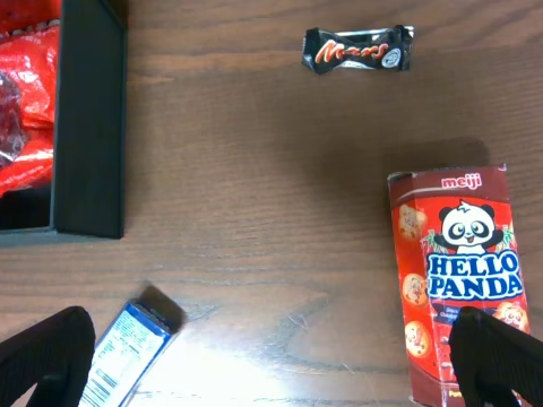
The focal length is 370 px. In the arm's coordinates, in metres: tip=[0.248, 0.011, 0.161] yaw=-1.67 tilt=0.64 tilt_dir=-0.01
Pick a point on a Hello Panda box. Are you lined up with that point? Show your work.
Hello Panda box: at (456, 243)
Spot straight below the gripper: (287, 299)
Offset right in the image ≈ 0.103 m
Offset up in the image ≈ 0.035 m
Image right, in the arm's axes = (cos(yaw), sin(yaw)) = (cos(-1.67), sin(-1.67)) = (-0.099, -0.995)
Image up, in the arm's axes = (-sin(yaw), cos(yaw)) = (0.995, -0.099)
Move = offset right · image right + offset up · image up = 0.103 · (-0.099, -0.995) + 0.035 · (0.995, -0.099) = (0.025, -0.106) m
Goal = tip + move = (0.248, 0.011) + (0.025, -0.106) = (0.273, -0.095) m
Distance to move = √(0.025² + (-0.106)²) = 0.109 m
Lined up (within 0.02 m)? 0.109 ≥ 0.02, so no
